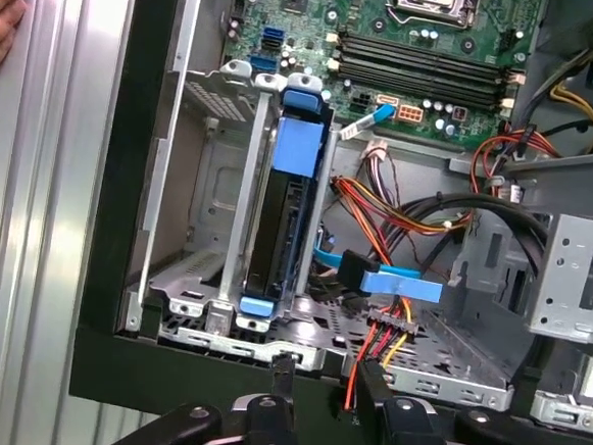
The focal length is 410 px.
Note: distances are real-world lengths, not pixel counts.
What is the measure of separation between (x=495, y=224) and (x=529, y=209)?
0.025 metres

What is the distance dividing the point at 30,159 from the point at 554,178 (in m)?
0.431

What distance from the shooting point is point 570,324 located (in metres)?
0.205

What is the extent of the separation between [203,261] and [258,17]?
209 millimetres

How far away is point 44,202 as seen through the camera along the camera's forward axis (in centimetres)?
37.0

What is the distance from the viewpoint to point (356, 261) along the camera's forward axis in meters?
0.161

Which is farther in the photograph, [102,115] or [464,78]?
[102,115]

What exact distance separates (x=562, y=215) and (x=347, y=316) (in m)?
0.153

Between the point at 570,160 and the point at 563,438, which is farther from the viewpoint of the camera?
the point at 570,160

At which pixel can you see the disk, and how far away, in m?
(284, 212), 0.211 m

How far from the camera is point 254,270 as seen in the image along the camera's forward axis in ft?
0.701

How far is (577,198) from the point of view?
0.796 feet

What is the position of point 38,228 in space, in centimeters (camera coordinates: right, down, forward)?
(-24.2, 0.5, 37.1)

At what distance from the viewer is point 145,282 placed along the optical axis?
20.0 cm

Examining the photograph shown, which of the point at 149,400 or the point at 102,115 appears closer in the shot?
the point at 149,400

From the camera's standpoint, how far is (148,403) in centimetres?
19.9

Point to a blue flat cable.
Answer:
(399,282)

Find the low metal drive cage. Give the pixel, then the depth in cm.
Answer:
[201, 177], 36.3 cm

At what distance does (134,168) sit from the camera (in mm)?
189

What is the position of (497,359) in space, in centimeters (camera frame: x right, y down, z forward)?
(14.3, 9.8, 28.6)
